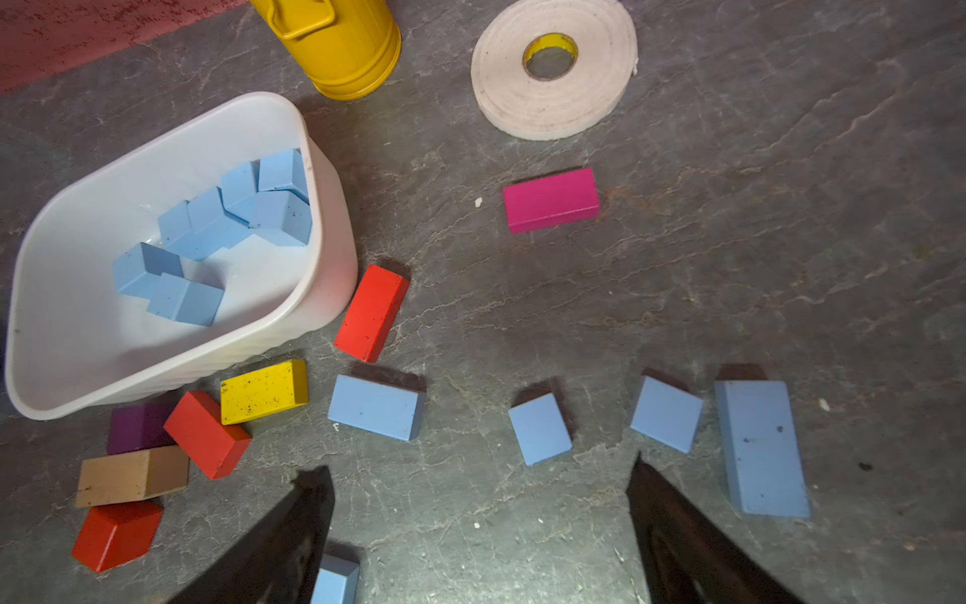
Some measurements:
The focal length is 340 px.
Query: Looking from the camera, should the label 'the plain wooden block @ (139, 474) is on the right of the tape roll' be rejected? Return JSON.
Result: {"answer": "yes"}
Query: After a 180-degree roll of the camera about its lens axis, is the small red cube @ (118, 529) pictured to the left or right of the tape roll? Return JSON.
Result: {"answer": "right"}
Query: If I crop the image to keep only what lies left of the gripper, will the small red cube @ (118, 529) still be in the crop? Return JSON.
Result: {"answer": "yes"}
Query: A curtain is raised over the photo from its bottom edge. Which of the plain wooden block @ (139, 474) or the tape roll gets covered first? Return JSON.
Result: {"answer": "the plain wooden block"}
